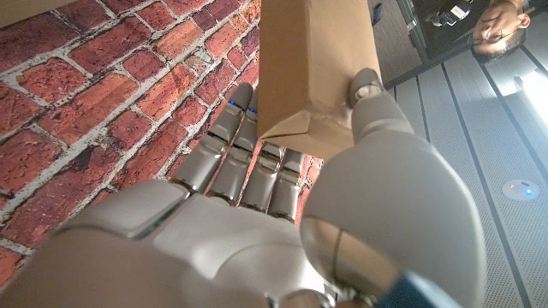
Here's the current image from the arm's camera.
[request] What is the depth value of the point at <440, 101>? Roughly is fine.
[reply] Around 157 centimeters.
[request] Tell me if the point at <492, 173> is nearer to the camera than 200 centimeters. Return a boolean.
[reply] true
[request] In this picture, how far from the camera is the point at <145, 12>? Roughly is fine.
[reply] Looks like 50 centimeters.
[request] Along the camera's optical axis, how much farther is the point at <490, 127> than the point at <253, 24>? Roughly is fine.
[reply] Estimated 44 centimeters.
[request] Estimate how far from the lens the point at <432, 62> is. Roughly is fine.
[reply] Around 181 centimeters.
